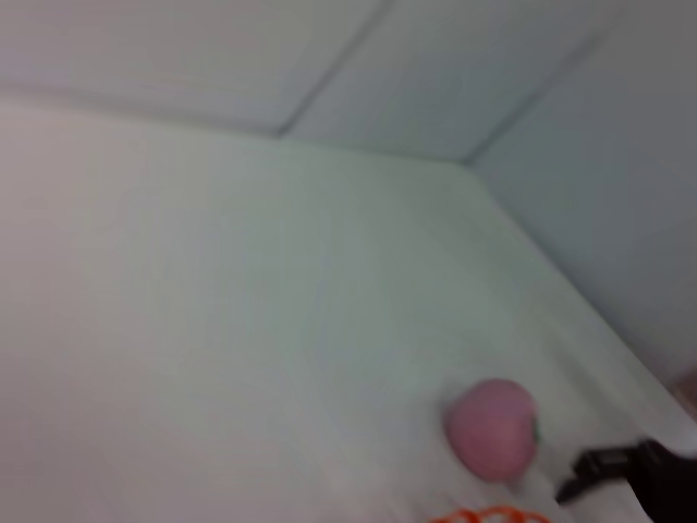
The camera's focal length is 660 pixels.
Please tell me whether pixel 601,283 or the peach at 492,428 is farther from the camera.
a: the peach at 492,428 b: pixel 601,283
b
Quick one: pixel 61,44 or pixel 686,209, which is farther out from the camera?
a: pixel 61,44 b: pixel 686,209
b
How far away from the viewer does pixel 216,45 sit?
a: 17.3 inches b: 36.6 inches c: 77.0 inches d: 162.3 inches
a
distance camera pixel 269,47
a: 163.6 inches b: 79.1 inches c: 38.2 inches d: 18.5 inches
d
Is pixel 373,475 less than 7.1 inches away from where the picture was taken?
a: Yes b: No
b
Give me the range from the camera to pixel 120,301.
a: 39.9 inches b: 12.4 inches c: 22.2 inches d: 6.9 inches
b
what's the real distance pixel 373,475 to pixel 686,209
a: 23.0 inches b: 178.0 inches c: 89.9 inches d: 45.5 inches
a
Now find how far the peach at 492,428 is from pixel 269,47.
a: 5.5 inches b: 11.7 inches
b
